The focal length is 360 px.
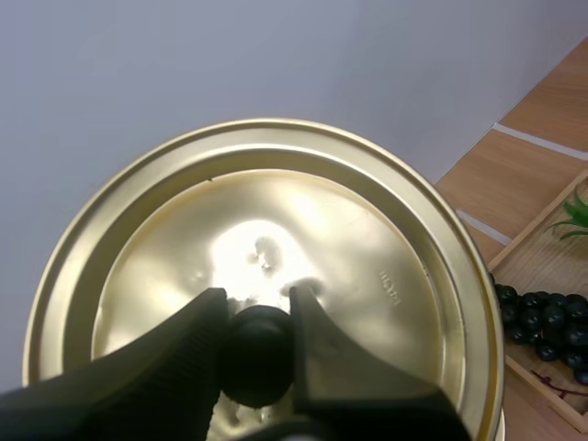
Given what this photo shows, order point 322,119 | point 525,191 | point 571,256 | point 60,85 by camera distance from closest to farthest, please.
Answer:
1. point 60,85
2. point 322,119
3. point 571,256
4. point 525,191

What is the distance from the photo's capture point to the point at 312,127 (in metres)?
0.152

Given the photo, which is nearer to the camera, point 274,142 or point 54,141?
point 274,142

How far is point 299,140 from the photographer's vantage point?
6.02 inches

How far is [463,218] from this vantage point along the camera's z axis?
0.503m

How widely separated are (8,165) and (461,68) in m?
0.485

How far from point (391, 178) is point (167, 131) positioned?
191mm

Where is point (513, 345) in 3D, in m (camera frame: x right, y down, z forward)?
(0.232, 0.138, 0.386)

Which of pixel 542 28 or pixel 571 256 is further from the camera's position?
pixel 542 28

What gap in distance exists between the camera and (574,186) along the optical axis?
44.3 cm

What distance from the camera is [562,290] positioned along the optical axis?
39.6cm

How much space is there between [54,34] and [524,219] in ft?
1.705

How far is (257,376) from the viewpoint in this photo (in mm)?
110

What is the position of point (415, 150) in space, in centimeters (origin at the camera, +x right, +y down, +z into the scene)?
(15.8, -9.5, 49.0)

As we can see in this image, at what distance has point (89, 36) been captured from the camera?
21.3 centimetres

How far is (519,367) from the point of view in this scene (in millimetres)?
360

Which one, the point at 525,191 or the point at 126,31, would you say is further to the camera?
the point at 525,191

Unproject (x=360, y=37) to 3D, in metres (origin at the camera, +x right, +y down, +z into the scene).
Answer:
(0.057, -0.174, 0.339)

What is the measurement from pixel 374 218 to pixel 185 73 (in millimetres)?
187

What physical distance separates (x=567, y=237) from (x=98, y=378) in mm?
506

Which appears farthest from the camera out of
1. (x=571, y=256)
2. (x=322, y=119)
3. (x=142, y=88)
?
(x=571, y=256)

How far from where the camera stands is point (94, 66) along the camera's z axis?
8.73 inches
